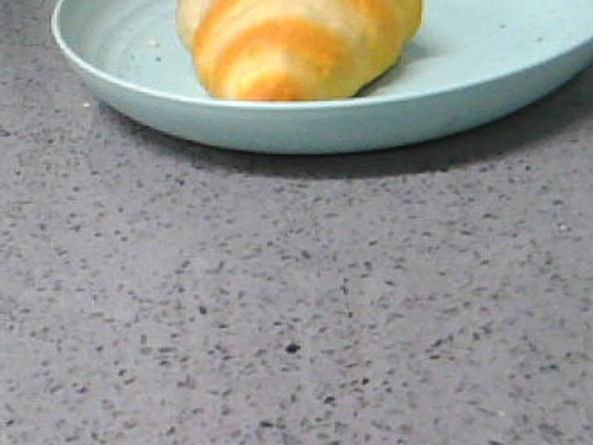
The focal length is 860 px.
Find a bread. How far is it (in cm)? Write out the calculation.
Position in the image: (296, 7)
Endpoints: (177, 7), (422, 7)
Size in the image = 422 - 177 = 245 px
Actual size ≈ 8.2 cm
Depth = focal length × actual size / size in the image = 860 × 8.2 / 245 = 28.8 cm
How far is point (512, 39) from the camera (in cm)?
31.0
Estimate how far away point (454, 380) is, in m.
0.188
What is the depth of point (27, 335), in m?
0.214
